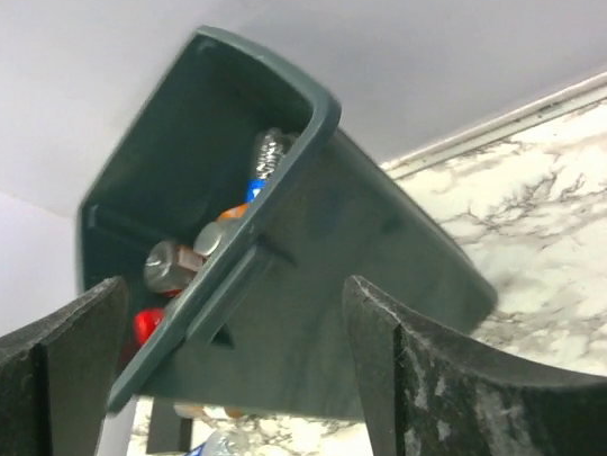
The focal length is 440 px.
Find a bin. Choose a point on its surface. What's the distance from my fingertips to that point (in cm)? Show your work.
Where the fingertips would meet: pixel (233, 287), depth: about 14.9 cm
Bin: pixel (253, 338), depth: about 31.0 cm
Forward = object depth - fingertip depth = 31.0 - 14.9 = 16.1 cm
Right of the fingertips: about 0.8 cm
Down from the fingertips: about 5.7 cm
Distance = sqrt(forward^2 + right^2 + down^2) = sqrt(16.1^2 + 0.8^2 + 5.7^2) = 17.1 cm
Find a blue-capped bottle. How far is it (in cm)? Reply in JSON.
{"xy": [273, 144], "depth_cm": 52.3}
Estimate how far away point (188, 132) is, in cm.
53.3
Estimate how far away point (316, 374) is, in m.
0.368
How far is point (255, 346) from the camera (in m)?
0.314
